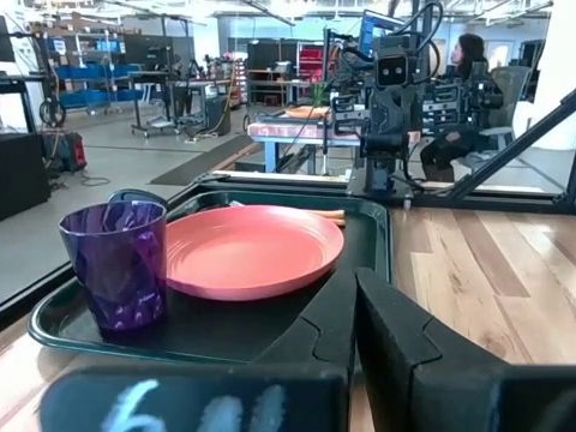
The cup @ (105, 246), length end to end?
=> Around 12.8 cm.
